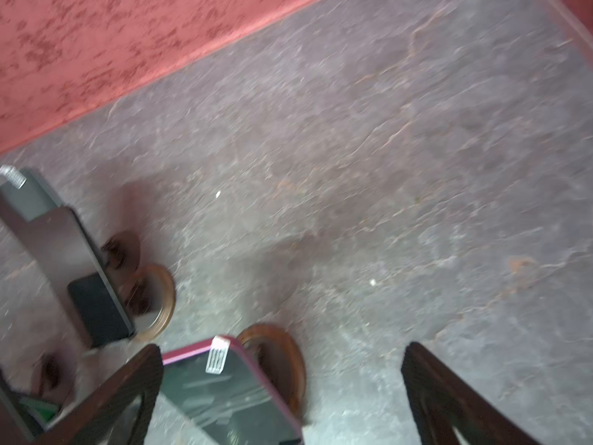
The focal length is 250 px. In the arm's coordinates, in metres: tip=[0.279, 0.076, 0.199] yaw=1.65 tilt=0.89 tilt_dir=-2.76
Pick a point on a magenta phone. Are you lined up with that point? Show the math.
Magenta phone: at (232, 402)
Where the gripper would land if it went straight down: (339, 333)
Gap right in the image ≈ -0.069 m
Gap up in the image ≈ -0.040 m
Image right, in the arm's axes = (cos(yaw), sin(yaw)) = (cos(1.65), sin(1.65)) = (-0.079, 0.997)
Image up, in the arm's axes = (-sin(yaw), cos(yaw)) = (-0.997, -0.079)
Move = gap right × image right + gap up × image up = -0.069 × (-0.079, 0.997) + (-0.040) × (-0.997, -0.079) = (0.045, -0.066) m
New position = tip + move = (0.279, 0.076) + (0.045, -0.066) = (0.324, 0.010) m
Length of the move = √(0.045² + (-0.066)²) = 0.080 m
Lined up (within 0.02 m)? 0.080 ≥ 0.02, so no
